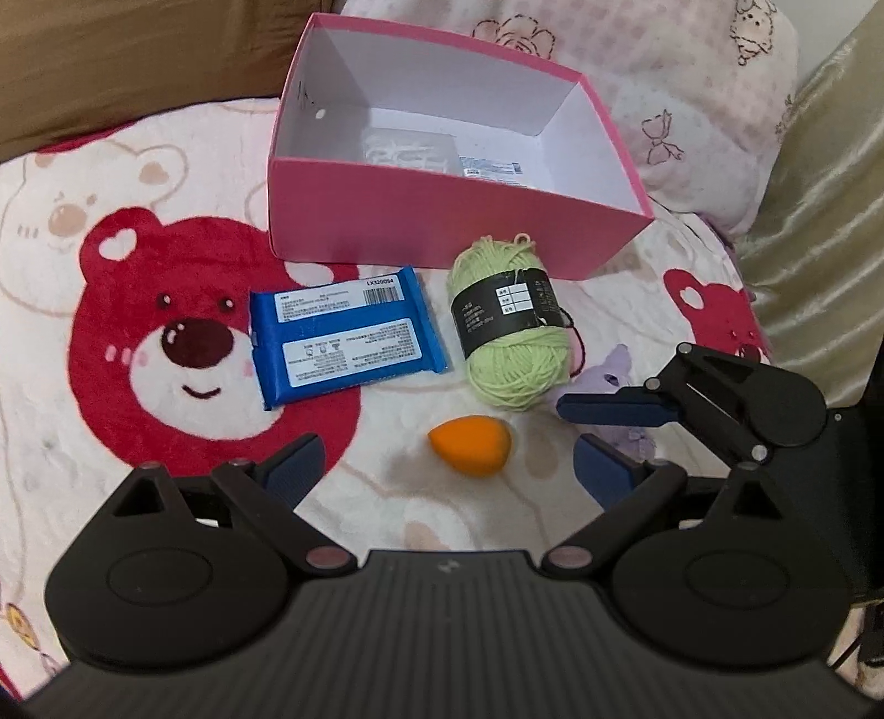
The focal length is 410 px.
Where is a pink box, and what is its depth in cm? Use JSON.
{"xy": [379, 98], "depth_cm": 37.6}
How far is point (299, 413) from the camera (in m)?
0.255
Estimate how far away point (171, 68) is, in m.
0.263
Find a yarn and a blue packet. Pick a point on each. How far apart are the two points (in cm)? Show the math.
Yarn: pixel (511, 370), depth ≈ 25.8 cm
Blue packet: pixel (317, 340), depth ≈ 26.4 cm
Difference in the image plane ≈ 12.7 cm
Depth difference = 26.4 − 25.8 = 0.6 cm
Distance = √(difference in the image plane² + depth difference²) = √(12.7² + 0.6²) = 12.7 cm
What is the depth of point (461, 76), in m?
0.358
